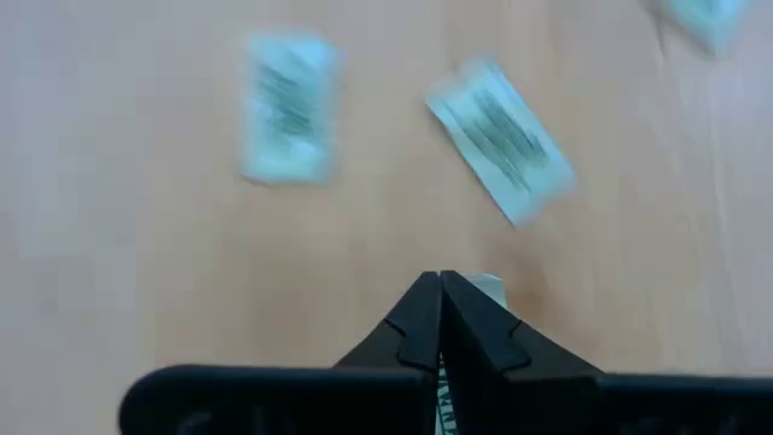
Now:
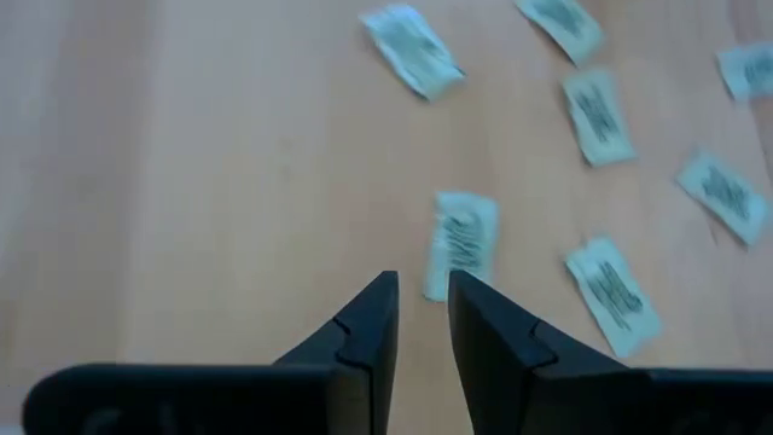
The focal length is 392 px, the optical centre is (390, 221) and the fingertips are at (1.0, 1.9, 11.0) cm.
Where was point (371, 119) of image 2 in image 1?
out of view
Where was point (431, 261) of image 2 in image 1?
[252, 133]
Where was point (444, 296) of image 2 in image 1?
[278, 178]
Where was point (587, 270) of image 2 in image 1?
[461, 111]
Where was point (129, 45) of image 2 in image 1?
out of view
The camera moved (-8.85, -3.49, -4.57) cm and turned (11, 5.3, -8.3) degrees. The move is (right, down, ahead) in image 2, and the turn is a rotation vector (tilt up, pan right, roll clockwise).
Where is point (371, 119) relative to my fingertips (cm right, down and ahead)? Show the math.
Match in image 1: out of view, so can't triangulate
Depth ≈ 21.7 cm
Right of the camera = (x - centre x) × depth / focal length = (371 - 390) × 21.7 / 392 = -1.1 cm
Down from the camera = (y - centre y) × depth / focal length = (119 - 221) × 21.7 / 392 = -5.6 cm
From the fingertips = (right, down, depth) - fingertips = (-1.1, -5.6, 21.7) - (1.0, 1.9, 11.0) = (-2.1, -7.5, 10.7) cm
Between the fingers? no
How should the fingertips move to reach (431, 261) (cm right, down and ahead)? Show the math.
Match in image 1: (252, 133)
Lens distortion: small
Without the rotation = (252, 133) rotated by (-11, -5.3, 8.3) degrees = (224, 186)
Shift in x = 224 - 431 = -207 px
Pixels from centre = 224 - 390 = -166 px
Depth = (focal length × move right - pixels from centre × move ahead) / shift = (392 × (-8.85) - (-166) × (-4.57)) / (-207) = (-3469.2 - 758.62) / (-207) = -4227.82 / (-207) = 20.4 cm
Right of the camera = (x - centre x) × depth / focal length = (431 - 390) × 20.4 / 392 = 2.1 cm
Down from the camera = (y - centre y) × depth / focal length = (261 - 221) × 20.4 / 392 = 2.1 cm
From the fingertips = (right, down, depth) - fingertips = (2.1, 2.1, 20.4) - (1.0, 1.9, 11.0) = (1.1, 0.2, 9.4) cm
Between the fingers? no
